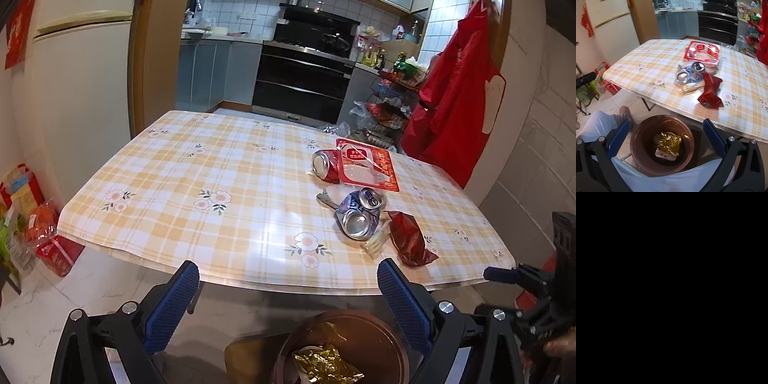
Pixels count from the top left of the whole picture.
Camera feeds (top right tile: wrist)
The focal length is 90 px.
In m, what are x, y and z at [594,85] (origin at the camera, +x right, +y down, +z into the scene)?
(-1.082, -0.146, 0.917)

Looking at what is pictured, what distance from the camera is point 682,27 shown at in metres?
1.628

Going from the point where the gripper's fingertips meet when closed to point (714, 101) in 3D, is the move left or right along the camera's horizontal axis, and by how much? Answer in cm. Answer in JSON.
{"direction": "right", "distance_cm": 13.3}

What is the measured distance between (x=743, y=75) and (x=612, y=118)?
75.3cm

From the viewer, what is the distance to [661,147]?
0.394 m

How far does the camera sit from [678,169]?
0.812 feet

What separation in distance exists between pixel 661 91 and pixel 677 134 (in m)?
0.277

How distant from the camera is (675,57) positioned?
0.466m

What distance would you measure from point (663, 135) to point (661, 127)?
0.050 m

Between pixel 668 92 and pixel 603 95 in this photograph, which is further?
pixel 603 95

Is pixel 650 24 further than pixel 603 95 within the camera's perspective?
No

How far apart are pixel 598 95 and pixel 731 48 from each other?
2262 millimetres

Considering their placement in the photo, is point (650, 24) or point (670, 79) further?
point (650, 24)

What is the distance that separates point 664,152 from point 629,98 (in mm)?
798

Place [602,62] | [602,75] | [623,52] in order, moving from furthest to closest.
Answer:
[602,62] > [602,75] > [623,52]

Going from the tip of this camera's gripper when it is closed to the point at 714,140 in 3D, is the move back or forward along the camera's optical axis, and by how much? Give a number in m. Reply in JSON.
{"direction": "back", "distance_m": 0.052}

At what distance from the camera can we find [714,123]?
235mm

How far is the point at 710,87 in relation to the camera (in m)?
0.255

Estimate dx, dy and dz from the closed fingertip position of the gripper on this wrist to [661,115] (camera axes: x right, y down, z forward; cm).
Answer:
(-3.6, 5.0, 25.9)

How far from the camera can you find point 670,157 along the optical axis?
377 mm

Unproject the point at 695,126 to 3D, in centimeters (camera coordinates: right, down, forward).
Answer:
(20.0, 25.4, 72.1)

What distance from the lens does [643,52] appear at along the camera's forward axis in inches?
22.71

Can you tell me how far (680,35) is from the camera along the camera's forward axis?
1.715m

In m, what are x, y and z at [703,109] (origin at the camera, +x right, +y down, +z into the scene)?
(0.098, 0.042, 0.264)

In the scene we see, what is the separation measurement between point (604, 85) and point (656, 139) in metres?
1.021

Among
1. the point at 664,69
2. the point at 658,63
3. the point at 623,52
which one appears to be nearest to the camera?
the point at 664,69

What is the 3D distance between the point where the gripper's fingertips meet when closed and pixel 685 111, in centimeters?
14.8
